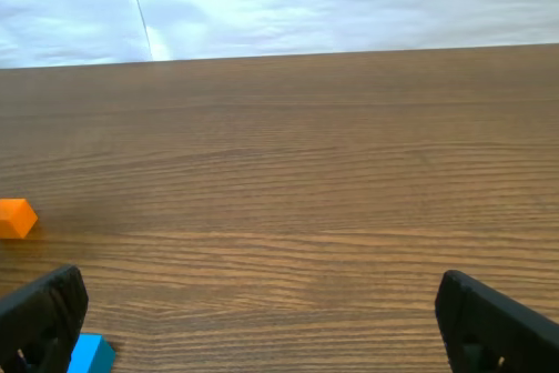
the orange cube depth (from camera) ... 322 millimetres
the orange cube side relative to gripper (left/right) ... left
